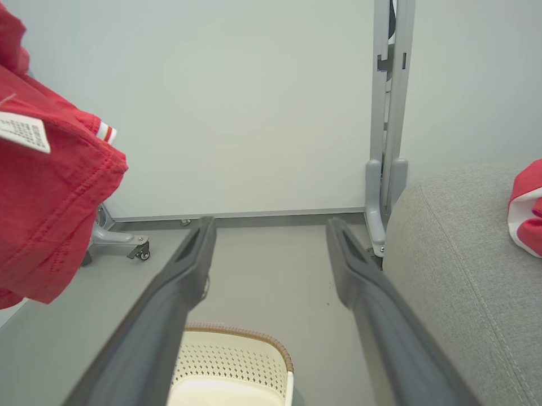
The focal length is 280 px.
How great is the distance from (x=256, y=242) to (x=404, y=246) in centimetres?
55.2

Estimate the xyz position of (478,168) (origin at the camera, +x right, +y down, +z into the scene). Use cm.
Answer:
(33.7, -5.7, 45.8)

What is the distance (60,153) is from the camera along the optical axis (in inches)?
6.67

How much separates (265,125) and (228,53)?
0.202m

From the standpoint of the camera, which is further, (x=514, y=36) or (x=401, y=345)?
(x=514, y=36)

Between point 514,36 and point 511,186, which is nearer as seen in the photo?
point 511,186

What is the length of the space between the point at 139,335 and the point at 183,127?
825 mm

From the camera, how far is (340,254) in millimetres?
93

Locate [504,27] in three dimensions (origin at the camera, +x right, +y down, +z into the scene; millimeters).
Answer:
(495, -372, 581)

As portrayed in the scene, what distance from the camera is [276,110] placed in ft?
2.457

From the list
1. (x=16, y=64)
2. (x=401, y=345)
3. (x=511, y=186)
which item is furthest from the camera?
(x=511, y=186)

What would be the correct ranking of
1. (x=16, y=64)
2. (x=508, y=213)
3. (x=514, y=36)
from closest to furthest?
(x=16, y=64) → (x=508, y=213) → (x=514, y=36)

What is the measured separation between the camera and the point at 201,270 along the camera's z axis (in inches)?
3.49

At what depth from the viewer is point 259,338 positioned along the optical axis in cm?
47.5

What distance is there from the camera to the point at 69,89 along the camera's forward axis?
0.794 metres

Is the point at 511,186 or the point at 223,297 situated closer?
the point at 511,186

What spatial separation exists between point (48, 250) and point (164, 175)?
777 millimetres

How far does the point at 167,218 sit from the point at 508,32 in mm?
1078

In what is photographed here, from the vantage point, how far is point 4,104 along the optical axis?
0.137m

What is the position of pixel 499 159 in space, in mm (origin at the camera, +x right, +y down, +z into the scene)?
(594, -114, 730)

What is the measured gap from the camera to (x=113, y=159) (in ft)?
0.618

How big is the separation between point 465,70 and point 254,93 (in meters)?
0.497

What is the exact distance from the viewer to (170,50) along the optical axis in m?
0.701
